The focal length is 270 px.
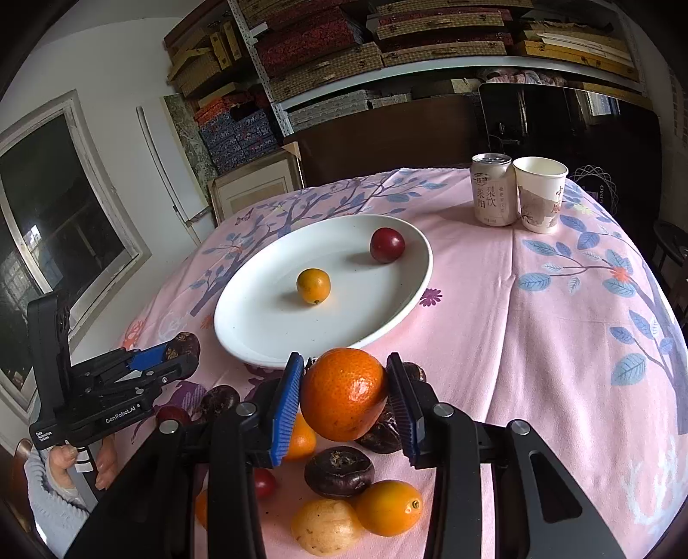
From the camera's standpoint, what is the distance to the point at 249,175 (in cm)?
125.1

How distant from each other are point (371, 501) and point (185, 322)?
38.6 centimetres

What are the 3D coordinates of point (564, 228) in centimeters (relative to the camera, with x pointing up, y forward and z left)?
(8.3, 24.7, -28.2)

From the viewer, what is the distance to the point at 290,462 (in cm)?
17.1

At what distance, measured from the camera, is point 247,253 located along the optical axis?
0.48 meters

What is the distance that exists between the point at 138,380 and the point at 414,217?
396 millimetres

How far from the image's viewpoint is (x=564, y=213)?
0.865ft

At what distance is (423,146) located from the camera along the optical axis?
0.96m

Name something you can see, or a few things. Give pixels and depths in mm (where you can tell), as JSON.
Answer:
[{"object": "drink can", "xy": [492, 189], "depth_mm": 274}, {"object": "orange mandarin", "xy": [344, 394], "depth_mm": 100}, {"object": "red plum", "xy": [387, 245], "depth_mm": 289}, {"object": "white plate", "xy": [267, 327], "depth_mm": 285}, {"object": "yellow fruit", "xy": [325, 527]}, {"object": "small orange kumquat", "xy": [313, 285], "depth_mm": 275}]

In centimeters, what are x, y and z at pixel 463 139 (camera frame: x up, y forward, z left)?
(62.7, 87.4, -48.0)

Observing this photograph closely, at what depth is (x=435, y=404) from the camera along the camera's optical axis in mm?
79

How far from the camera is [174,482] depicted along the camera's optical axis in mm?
44

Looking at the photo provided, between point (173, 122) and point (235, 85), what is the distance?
0.44 meters

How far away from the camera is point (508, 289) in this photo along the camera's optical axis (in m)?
0.23

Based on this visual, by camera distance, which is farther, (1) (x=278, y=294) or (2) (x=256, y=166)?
(2) (x=256, y=166)

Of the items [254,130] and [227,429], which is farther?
[254,130]

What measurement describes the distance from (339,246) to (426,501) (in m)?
0.32

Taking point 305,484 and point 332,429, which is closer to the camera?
point 332,429
